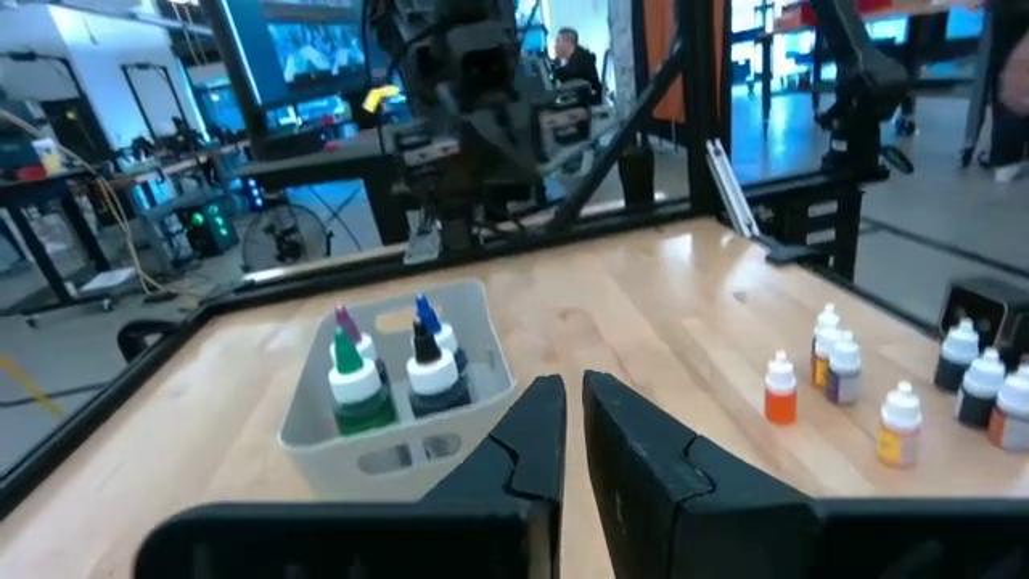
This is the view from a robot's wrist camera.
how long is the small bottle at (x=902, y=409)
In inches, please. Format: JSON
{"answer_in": 1.9}

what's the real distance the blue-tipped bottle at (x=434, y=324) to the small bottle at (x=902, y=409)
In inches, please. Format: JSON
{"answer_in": 10.7}

